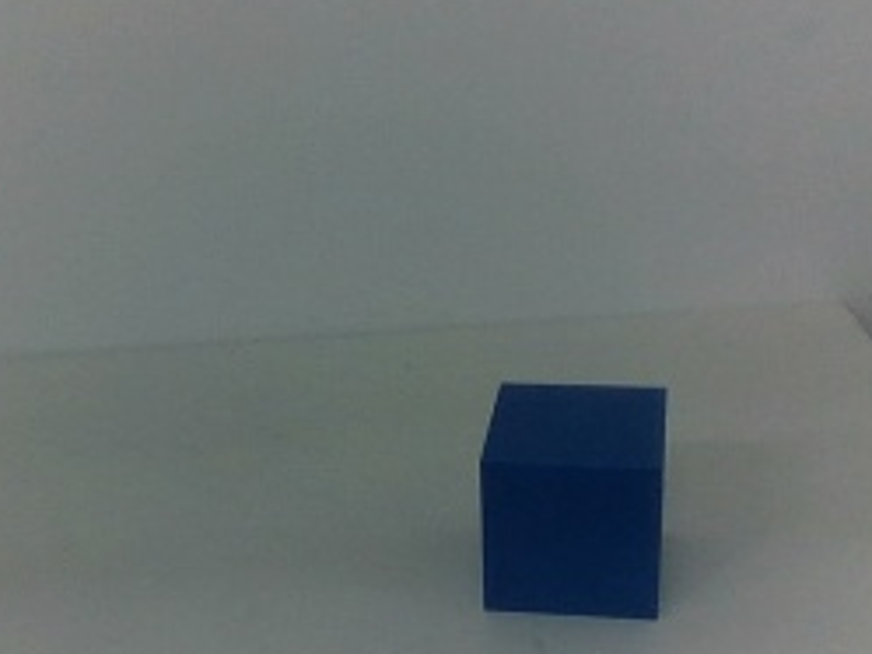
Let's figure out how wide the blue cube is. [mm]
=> In reality, the blue cube is 50 mm wide.
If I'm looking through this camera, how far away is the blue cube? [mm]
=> The blue cube sits 441 mm from the camera.
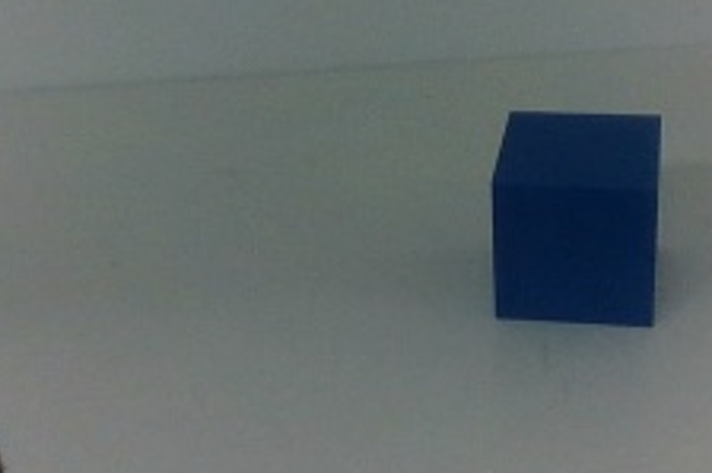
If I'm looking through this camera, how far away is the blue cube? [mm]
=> The blue cube sits 441 mm from the camera.
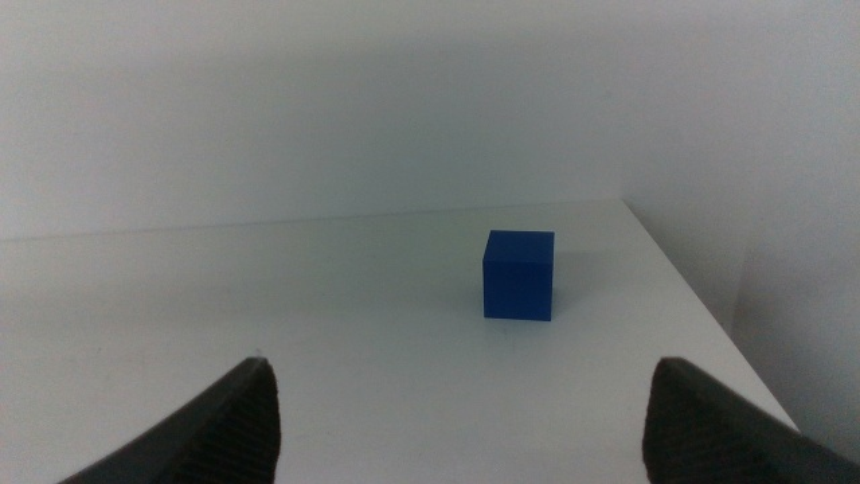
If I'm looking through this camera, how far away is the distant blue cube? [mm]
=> The distant blue cube sits 441 mm from the camera.
